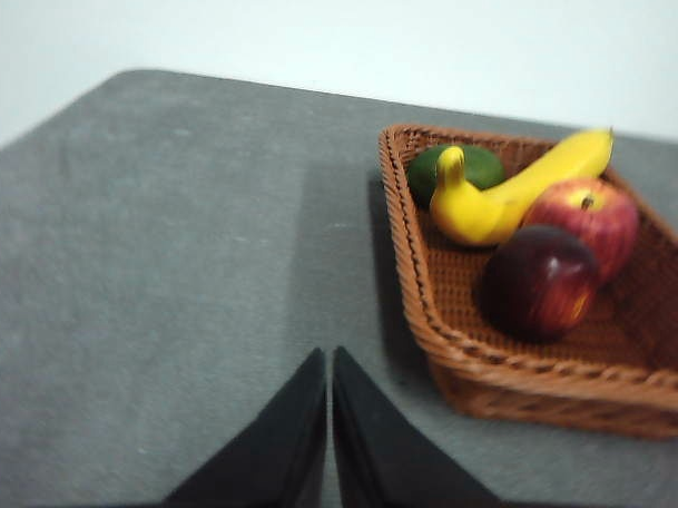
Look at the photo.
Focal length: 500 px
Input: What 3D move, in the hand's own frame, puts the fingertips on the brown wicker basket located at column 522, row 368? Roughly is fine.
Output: Right: 8 cm; down: 6 cm; forward: 8 cm.
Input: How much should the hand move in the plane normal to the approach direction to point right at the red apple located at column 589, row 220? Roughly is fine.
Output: Right: 16 cm; down: 3 cm.
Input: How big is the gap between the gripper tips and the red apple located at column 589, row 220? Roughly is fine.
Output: 25 cm.
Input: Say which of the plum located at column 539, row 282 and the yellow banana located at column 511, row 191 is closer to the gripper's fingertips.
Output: The plum.
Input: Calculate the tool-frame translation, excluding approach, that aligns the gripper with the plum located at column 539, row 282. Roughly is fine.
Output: Right: 11 cm; down: 5 cm.
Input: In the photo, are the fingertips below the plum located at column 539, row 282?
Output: Yes.
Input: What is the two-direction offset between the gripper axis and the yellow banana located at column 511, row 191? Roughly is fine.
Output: Right: 13 cm; down: 3 cm.
